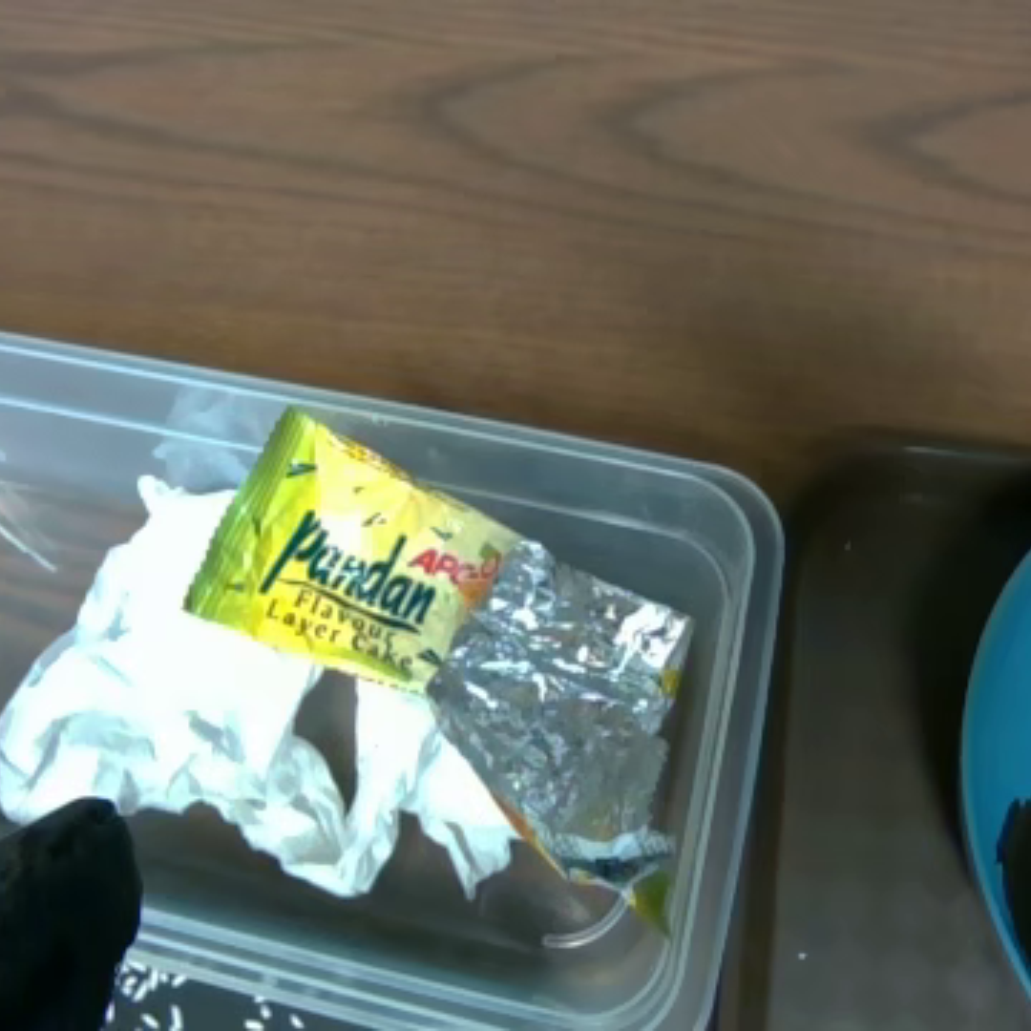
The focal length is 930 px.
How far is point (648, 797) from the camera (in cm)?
22.6
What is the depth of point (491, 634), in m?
0.24
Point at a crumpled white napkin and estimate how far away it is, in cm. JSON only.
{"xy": [184, 714], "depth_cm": 25.5}
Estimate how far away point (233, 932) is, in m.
0.28
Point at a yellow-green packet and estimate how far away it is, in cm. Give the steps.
Position in the image: (356, 559)
Edge pixels: (233, 504), (457, 631)
Span in the image = √((457 − 233)² + (631 − 504)²) = 257 px
Real span ≈ 6.5 cm
Distance = focal length × real span / span in the image = 930 × 6.5 / 257 = 23.5 cm
